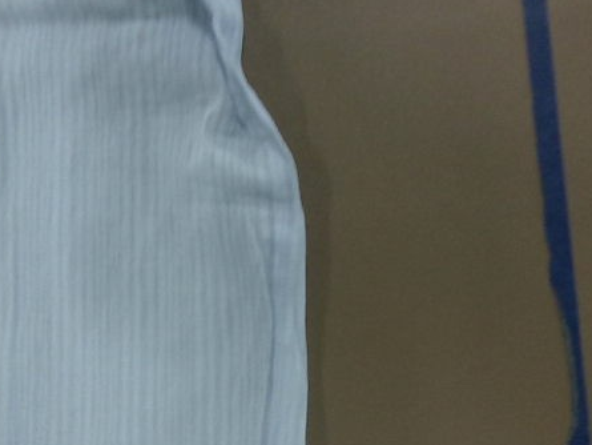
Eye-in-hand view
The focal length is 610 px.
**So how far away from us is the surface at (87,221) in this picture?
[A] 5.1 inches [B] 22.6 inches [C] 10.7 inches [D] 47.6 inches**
C

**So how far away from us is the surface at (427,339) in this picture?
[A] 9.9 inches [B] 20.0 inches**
A

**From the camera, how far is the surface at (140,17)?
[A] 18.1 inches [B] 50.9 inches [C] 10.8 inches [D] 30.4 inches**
C

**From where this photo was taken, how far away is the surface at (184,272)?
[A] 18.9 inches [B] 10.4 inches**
B

